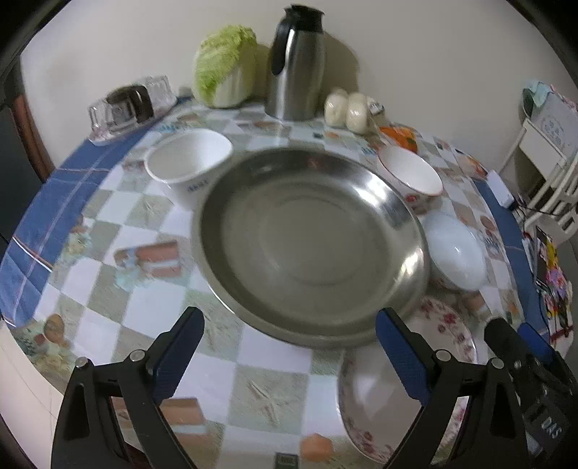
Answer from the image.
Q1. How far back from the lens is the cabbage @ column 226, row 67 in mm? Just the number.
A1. 328

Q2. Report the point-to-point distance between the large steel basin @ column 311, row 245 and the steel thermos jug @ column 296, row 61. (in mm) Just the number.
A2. 375

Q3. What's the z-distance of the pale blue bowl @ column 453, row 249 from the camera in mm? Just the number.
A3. 241

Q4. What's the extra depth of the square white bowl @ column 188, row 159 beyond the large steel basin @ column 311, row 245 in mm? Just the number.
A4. 64

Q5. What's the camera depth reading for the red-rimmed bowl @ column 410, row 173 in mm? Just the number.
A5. 314

